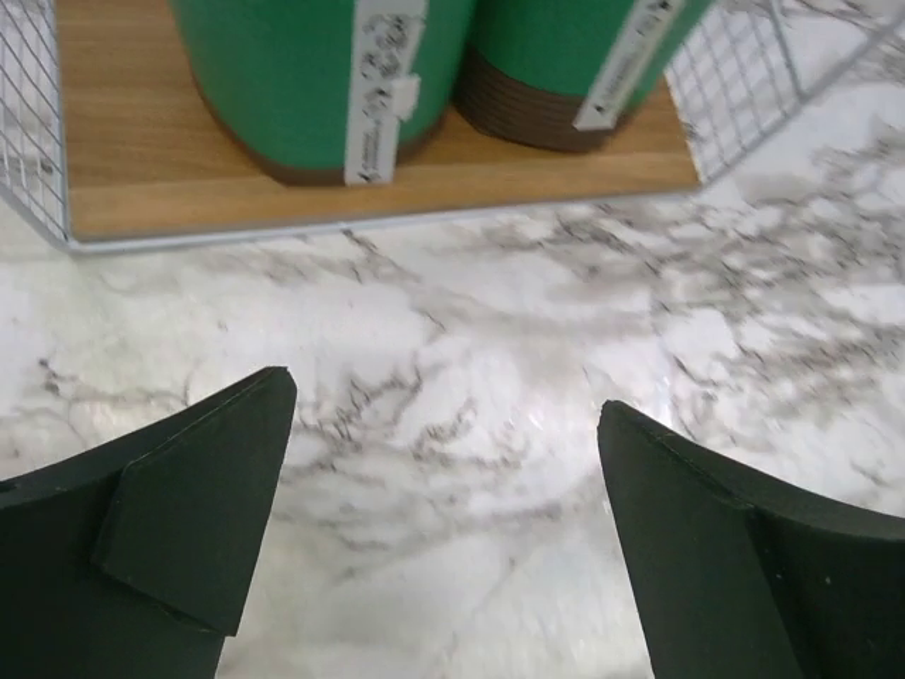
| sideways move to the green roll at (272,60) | Left by 0.049 metres |
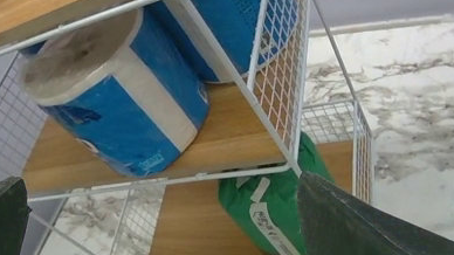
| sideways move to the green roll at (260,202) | Right by 0.085 metres |
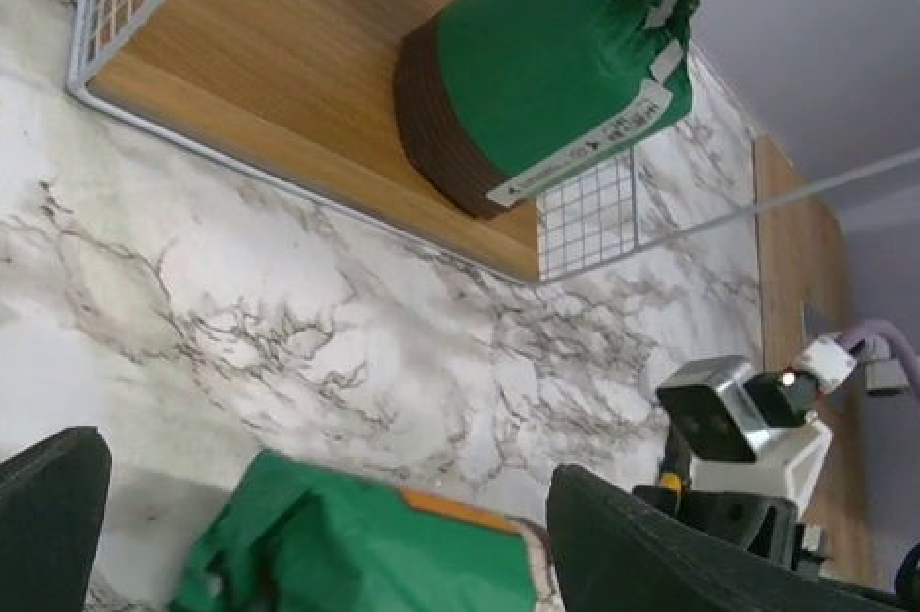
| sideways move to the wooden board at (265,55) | Left by 0.034 metres |
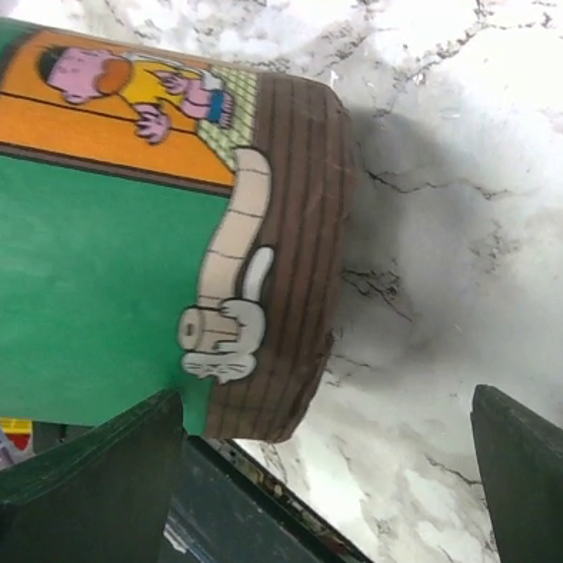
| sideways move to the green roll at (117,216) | Left by 0.046 metres |
